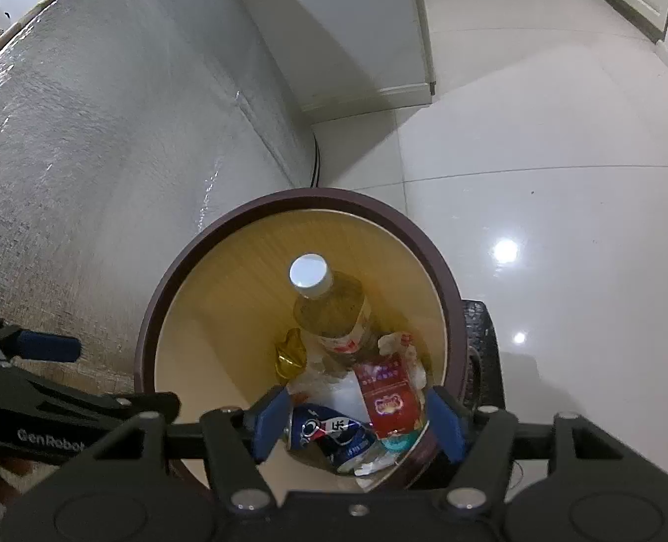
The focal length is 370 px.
[request] what's the real distance pixel (569, 206) to pixel (110, 277)
[cm] Roughly is fine. Say it as you would aloud.
[reply] Ninety centimetres
[request] How far is pixel (105, 304) to pixel (249, 282) (cm)? Roughly is fine. Say it as you would aloud.
[reply] Sixteen centimetres
[request] Measure pixel (255, 176) to pixel (602, 68), straight line. [cm] Roughly is fine. Say it as you would aloud.
[reply] One hundred twenty-three centimetres
